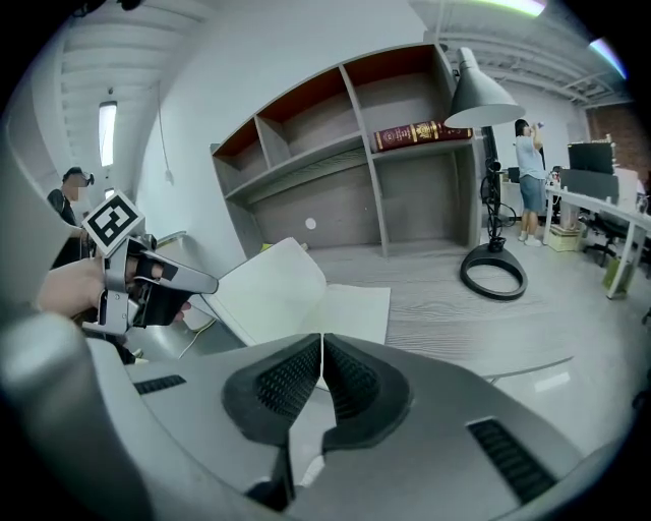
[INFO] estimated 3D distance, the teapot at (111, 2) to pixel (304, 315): can't see any teapot
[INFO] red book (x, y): (421, 134)
